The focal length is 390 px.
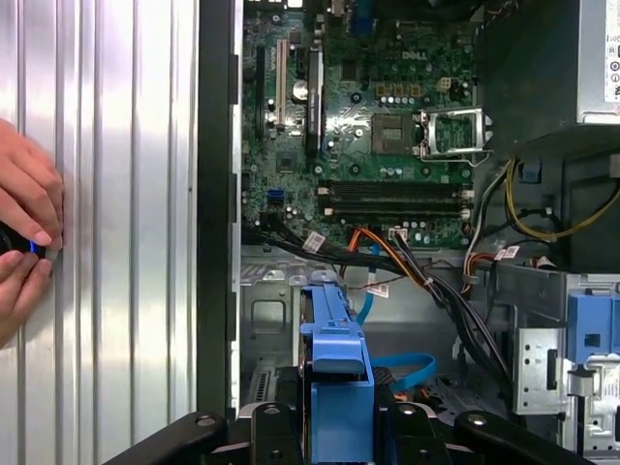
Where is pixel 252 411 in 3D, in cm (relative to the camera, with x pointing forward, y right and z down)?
(11.8, -1.7, 5.4)

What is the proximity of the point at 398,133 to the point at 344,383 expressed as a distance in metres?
0.326

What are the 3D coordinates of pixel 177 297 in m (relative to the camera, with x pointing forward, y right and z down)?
(0.413, -0.140, 0.066)

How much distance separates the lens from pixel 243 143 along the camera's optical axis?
1.294 feet

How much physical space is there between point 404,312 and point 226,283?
0.247 metres

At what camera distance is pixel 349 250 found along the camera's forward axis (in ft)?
1.182

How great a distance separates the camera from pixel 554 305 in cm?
27.7

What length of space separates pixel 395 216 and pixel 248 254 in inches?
6.27

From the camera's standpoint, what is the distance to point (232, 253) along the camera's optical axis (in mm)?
246

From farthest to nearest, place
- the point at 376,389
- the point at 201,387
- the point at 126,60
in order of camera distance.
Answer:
1. the point at 126,60
2. the point at 201,387
3. the point at 376,389

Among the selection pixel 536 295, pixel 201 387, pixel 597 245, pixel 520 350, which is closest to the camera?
pixel 201 387

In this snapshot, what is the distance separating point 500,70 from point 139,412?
51.3cm

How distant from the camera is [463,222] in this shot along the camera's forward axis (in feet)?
1.337

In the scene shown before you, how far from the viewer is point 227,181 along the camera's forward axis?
242 millimetres

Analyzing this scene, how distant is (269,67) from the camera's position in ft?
1.288

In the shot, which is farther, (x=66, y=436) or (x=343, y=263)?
(x=66, y=436)

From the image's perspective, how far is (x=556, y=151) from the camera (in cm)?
36.1

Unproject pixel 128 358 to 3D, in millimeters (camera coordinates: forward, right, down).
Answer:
(413, -194, 132)

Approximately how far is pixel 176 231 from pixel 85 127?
0.486 ft

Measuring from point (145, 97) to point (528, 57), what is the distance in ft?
1.221

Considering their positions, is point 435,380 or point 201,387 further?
point 435,380

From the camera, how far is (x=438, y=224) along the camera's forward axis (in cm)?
40.5

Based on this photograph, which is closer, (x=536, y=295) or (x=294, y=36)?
(x=536, y=295)
